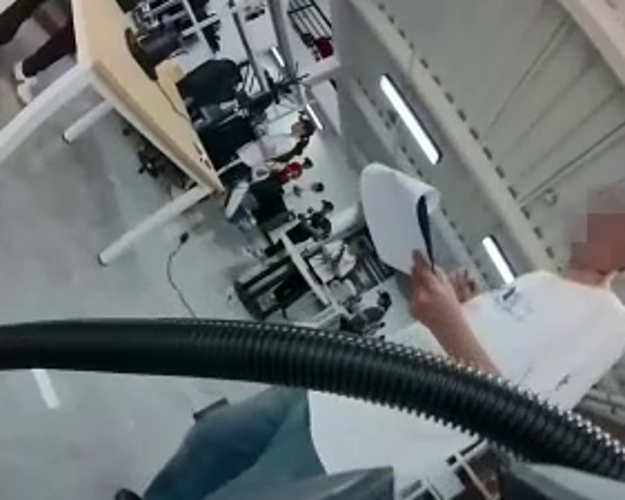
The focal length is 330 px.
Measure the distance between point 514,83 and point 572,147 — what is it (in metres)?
0.666

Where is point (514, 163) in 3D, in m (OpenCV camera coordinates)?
(1.685, -0.828, 2.544)

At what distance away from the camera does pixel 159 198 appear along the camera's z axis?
3062mm

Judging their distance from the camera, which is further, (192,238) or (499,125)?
(192,238)

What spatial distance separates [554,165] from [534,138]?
26.8 cm

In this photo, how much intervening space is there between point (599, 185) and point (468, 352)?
7.072 ft

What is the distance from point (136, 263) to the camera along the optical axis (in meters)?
2.109

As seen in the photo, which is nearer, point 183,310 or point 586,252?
point 586,252

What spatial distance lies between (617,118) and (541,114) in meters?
0.650

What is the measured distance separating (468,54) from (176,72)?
2133mm

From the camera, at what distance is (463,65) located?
2.573 meters

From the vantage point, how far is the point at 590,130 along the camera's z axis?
62.48 inches

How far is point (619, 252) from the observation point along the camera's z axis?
51.8 cm

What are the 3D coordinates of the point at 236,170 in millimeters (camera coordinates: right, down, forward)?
(-733, -758, 3397)

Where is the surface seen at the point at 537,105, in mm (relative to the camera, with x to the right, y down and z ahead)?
(1488, -1113, 1963)

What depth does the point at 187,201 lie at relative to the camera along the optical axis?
5.767 feet

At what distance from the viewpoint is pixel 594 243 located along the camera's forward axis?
56.0cm

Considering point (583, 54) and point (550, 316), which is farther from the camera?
point (583, 54)

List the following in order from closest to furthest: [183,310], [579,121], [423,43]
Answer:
[579,121] → [183,310] → [423,43]

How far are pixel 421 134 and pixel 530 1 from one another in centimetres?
172.8

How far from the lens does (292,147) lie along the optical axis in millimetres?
3339

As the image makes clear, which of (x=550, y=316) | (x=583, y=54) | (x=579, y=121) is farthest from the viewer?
(x=579, y=121)

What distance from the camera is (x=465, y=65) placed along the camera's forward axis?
2541 mm
